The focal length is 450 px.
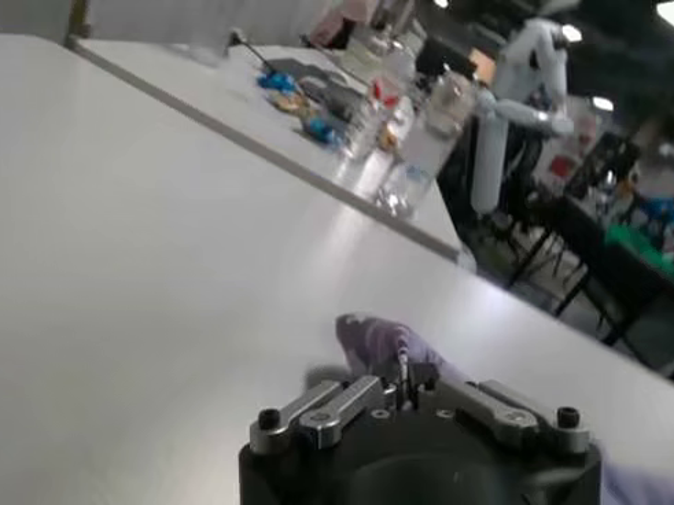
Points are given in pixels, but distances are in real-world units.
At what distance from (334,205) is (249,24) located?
3.02m

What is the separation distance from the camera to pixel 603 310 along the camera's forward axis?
261.0cm

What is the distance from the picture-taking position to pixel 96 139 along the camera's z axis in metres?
0.42

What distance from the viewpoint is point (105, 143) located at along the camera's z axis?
0.42m

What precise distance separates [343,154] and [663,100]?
732.6 centimetres

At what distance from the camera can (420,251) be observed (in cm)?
57.2

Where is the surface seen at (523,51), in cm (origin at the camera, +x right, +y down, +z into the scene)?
(83.2, -89.4, 195.2)

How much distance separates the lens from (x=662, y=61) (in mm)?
5960

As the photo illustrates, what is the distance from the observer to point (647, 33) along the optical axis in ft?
19.51

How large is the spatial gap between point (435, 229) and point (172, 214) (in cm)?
41.4

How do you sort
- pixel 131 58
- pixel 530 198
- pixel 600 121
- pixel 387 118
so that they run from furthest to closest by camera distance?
pixel 600 121
pixel 530 198
pixel 387 118
pixel 131 58

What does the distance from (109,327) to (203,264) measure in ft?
0.31

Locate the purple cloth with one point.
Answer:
[379, 339]

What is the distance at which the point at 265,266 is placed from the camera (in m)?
0.37

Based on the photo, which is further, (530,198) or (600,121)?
(600,121)

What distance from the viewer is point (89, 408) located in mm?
208

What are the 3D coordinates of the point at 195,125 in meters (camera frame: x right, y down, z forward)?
(-0.167, -0.151, 0.557)

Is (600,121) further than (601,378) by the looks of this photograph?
Yes
